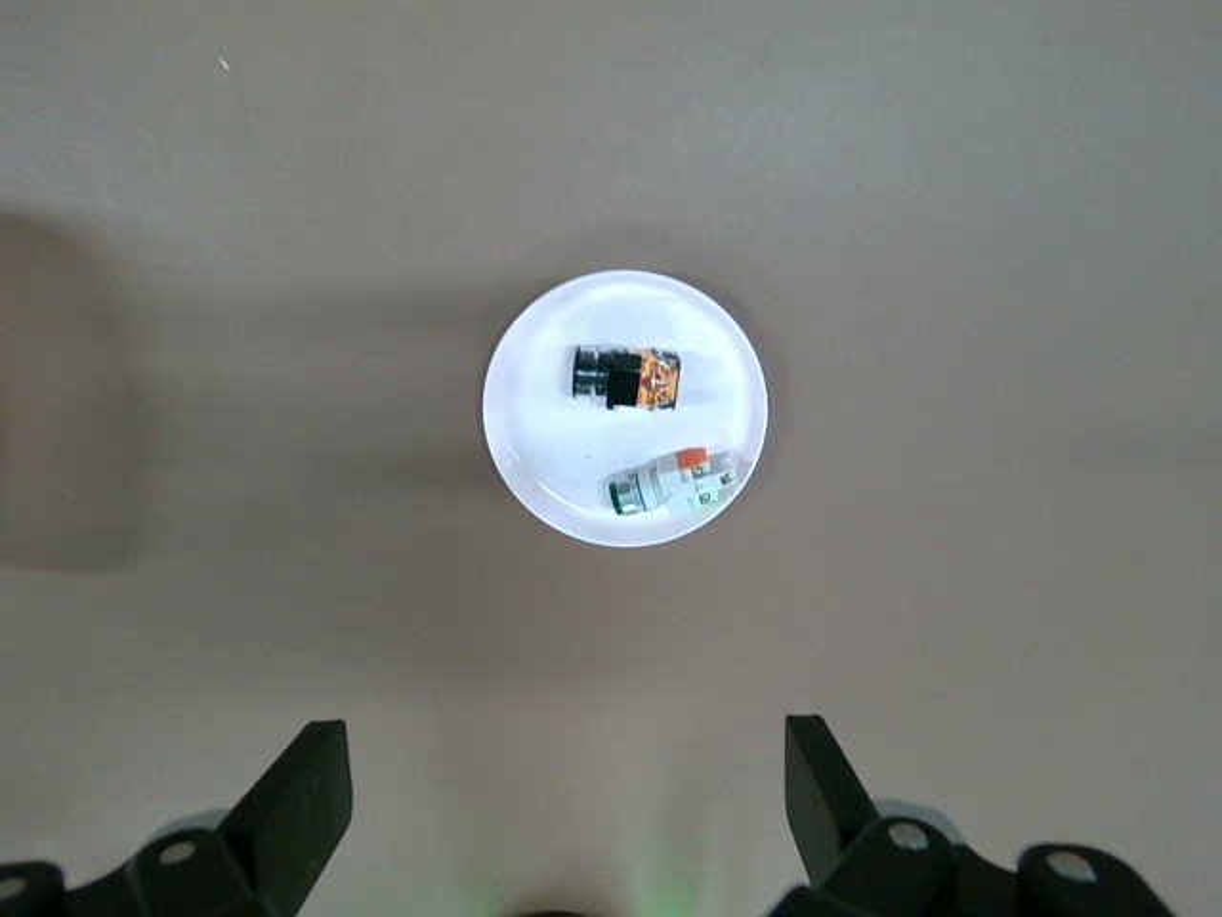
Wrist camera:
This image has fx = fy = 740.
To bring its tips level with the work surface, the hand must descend 34.7 cm.
